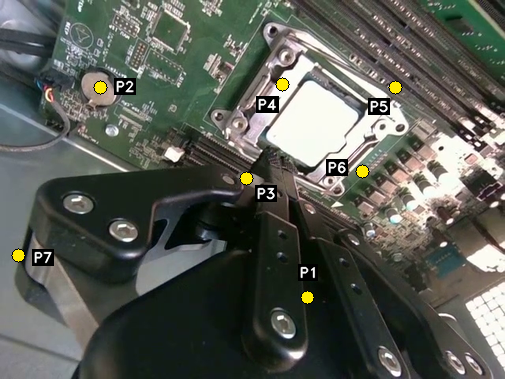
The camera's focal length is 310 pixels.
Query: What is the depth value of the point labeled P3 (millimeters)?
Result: About 129mm.
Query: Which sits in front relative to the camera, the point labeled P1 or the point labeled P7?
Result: The point labeled P1, it seems.
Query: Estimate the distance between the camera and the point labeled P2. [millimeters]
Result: 177mm or so.
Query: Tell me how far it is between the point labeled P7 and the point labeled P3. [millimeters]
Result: Straight line: 104mm.
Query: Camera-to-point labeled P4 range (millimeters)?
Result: It's 170mm away.
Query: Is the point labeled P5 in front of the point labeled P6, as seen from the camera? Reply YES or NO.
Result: YES
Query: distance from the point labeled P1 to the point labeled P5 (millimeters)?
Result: They're about 142mm apart.
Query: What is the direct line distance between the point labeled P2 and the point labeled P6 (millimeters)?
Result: They're about 169mm apart.
